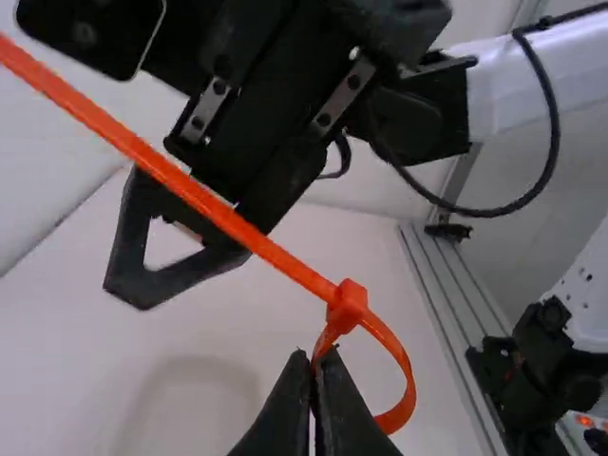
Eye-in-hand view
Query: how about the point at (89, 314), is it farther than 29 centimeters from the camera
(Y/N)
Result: Y
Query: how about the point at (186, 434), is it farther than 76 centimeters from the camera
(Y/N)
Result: N
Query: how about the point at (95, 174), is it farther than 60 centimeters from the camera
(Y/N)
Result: Y
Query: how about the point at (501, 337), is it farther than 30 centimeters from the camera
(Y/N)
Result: Y
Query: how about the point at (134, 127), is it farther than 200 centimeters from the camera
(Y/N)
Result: N
